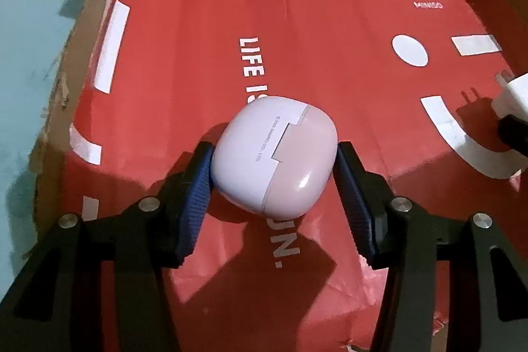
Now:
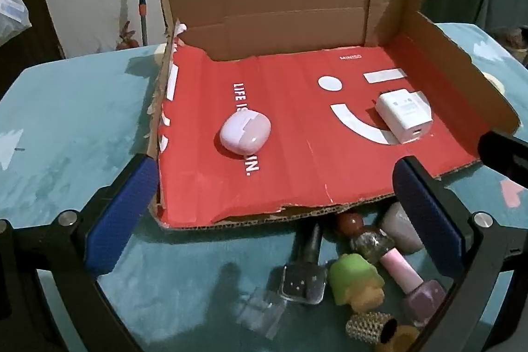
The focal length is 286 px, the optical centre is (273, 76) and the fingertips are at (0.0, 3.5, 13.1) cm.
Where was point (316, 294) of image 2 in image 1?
out of view
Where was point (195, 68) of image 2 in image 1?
[168, 5]
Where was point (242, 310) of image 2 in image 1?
out of view
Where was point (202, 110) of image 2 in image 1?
[178, 103]
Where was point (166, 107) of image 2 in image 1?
[94, 110]
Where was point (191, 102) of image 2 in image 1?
[155, 84]
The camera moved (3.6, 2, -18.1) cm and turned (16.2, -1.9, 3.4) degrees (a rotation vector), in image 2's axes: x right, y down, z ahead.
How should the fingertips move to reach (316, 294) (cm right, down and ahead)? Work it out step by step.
Same point in image 1: out of view, so can't triangulate
Estimated depth ≈ 16.1 cm
Right of the camera ≈ 3.1 cm
Down from the camera ≈ 15.8 cm
From the fingertips = (right, down, depth) - fingertips = (3.1, 15.8, 16.1) - (0.0, 3.5, 13.1) = (3.1, 12.3, 3.0) cm
If I closed now, would that point be between the fingertips? no
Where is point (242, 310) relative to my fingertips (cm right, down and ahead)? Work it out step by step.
Same point in image 1: out of view, so can't triangulate
Estimated depth ≈ 16.3 cm
Right of the camera ≈ -2.4 cm
Down from the camera ≈ 17.9 cm
From the fingertips = (right, down, depth) - fingertips = (-2.4, 17.9, 16.3) - (0.0, 3.5, 13.1) = (-2.4, 14.4, 3.2) cm
If I closed now, would that point be between the fingertips? no
